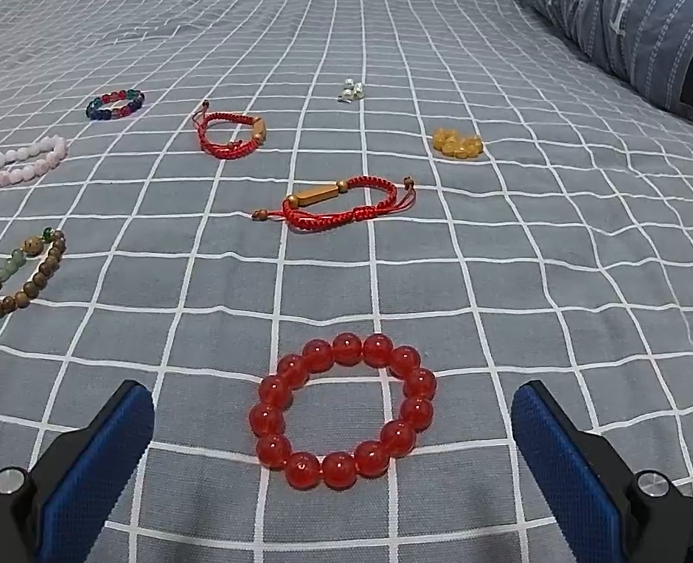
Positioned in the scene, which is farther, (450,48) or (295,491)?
(450,48)

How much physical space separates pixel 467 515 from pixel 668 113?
60.9cm

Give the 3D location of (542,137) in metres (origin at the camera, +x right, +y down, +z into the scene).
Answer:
(0.171, -0.124, 0.355)

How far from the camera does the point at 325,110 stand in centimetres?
37.0

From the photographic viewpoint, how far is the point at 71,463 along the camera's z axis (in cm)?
7.1

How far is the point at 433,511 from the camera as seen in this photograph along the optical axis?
15.2 cm

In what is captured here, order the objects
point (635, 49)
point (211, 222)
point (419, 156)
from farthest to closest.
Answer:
point (635, 49) > point (419, 156) > point (211, 222)

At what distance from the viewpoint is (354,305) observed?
223 millimetres

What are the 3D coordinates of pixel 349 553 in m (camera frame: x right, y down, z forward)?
(0.001, 0.097, 0.142)

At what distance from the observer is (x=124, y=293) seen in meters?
0.215

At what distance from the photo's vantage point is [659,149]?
35.6 cm

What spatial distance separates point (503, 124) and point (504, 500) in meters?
0.321

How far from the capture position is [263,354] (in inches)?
7.86

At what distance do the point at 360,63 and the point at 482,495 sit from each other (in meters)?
0.474

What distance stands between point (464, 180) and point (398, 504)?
225 mm

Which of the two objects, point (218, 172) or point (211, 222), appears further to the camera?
point (218, 172)

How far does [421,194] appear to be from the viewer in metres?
0.291

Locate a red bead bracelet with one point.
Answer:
(344,411)
